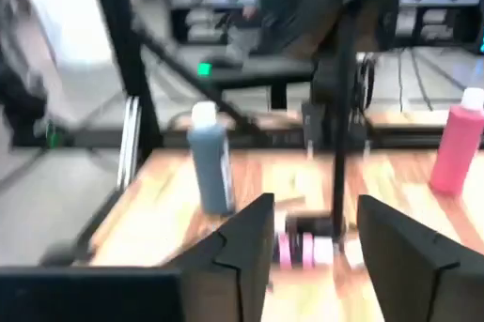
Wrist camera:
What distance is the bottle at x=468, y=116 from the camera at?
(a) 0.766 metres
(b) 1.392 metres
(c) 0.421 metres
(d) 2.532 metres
(c)
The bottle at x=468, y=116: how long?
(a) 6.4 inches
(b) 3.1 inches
(a)
